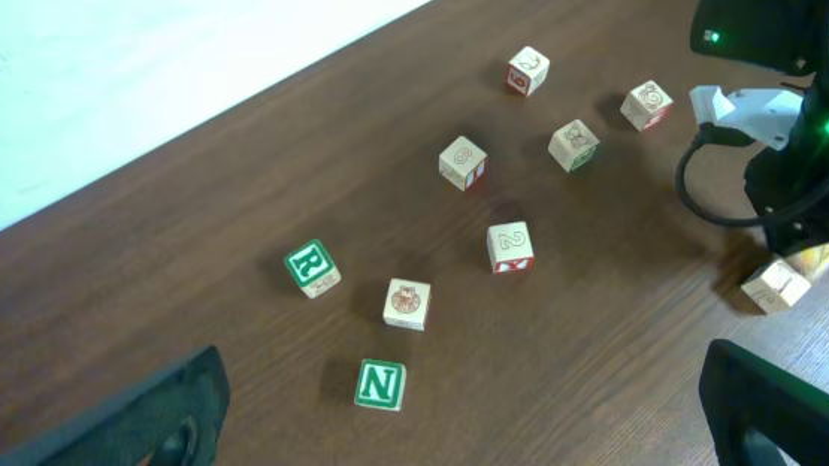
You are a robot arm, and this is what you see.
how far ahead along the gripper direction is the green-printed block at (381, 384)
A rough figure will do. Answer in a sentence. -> In the pointing direction, the distance still to close between the jaws and the green-printed block at (381, 384) is 7 inches.
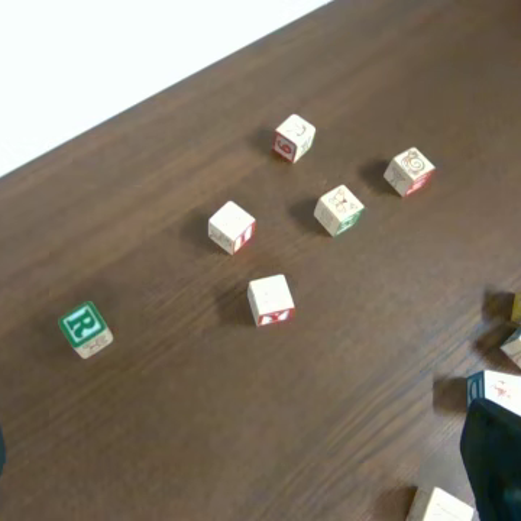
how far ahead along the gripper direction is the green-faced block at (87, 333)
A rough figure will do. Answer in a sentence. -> In the pointing direction, the distance still to close between the jaws and the green-faced block at (87, 333) is 9 inches.
